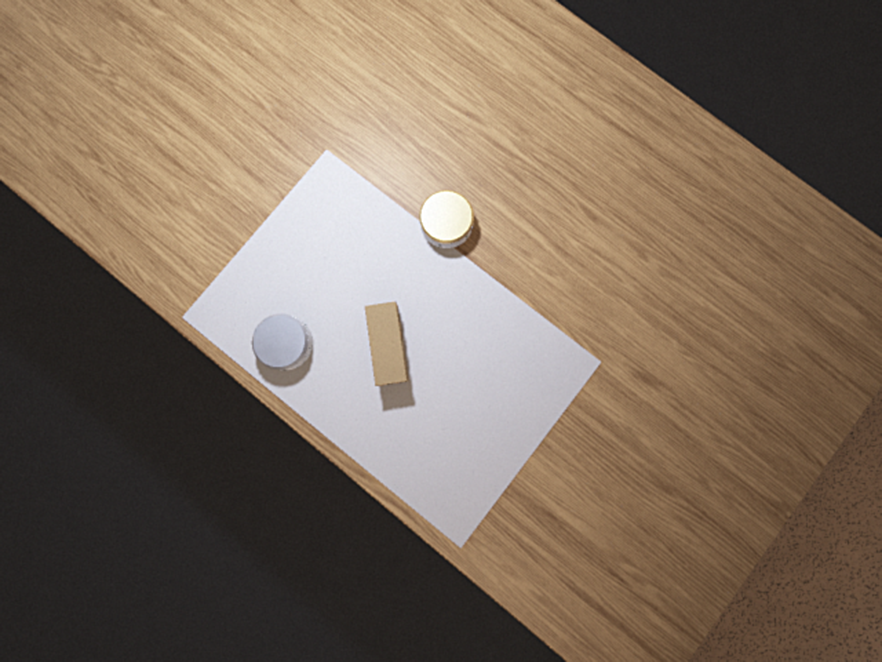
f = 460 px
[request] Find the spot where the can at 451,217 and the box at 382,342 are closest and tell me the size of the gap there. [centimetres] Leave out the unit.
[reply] 11.2
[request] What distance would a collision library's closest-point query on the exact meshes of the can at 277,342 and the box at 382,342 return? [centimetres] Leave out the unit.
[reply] 9.2
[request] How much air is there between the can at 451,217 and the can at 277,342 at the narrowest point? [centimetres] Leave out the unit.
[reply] 23.3
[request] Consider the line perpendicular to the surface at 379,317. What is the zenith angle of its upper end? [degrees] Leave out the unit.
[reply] 0
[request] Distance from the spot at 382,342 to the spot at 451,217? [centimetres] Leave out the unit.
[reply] 22.0
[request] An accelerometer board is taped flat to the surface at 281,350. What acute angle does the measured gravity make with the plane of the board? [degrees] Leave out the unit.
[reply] 90
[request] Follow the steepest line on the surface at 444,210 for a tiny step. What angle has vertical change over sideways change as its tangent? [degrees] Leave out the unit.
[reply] 0
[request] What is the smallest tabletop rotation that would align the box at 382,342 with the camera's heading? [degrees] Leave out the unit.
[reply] 9
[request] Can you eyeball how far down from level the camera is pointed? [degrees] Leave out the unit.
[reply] 84
